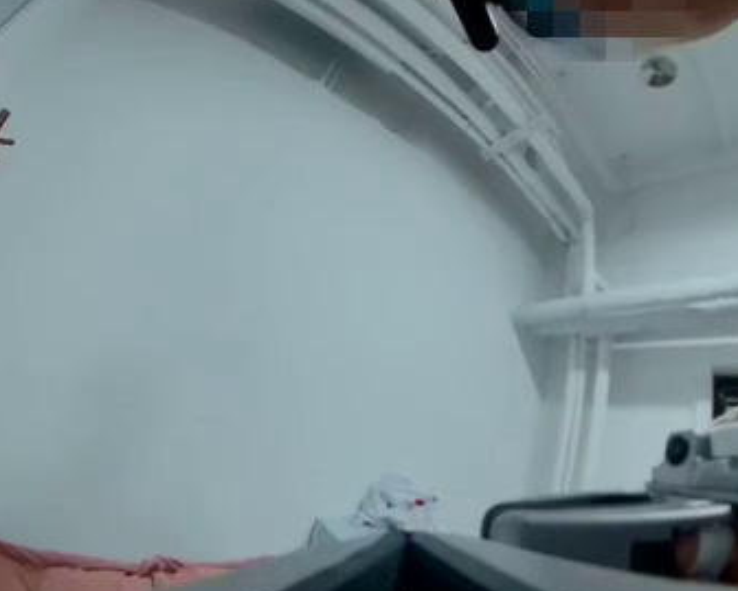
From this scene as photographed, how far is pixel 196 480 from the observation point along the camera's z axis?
0.922 metres

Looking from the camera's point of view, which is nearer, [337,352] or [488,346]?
[337,352]

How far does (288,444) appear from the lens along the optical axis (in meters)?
1.122

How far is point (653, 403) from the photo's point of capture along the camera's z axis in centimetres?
150.9

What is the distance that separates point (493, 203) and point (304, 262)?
1.444 metres

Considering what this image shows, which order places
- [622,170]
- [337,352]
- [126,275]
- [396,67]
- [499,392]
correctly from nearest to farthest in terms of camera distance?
[126,275] < [337,352] < [396,67] < [499,392] < [622,170]

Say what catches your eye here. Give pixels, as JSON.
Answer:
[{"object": "pink mat", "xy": [38, 585]}]

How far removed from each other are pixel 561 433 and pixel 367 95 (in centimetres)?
222.9

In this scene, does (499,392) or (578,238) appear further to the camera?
(578,238)

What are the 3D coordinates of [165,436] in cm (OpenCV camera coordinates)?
(-66.5, 42.1, 91.0)

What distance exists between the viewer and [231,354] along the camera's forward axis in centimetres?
109.3

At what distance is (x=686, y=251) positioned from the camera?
1.559 m

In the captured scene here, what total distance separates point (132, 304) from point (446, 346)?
1379 millimetres

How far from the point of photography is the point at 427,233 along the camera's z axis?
1737mm

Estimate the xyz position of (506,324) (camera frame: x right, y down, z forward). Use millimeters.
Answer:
(867, 159, 1997)

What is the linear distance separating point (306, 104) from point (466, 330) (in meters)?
1.381

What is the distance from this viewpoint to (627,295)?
146.1cm

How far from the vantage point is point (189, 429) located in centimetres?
95.8
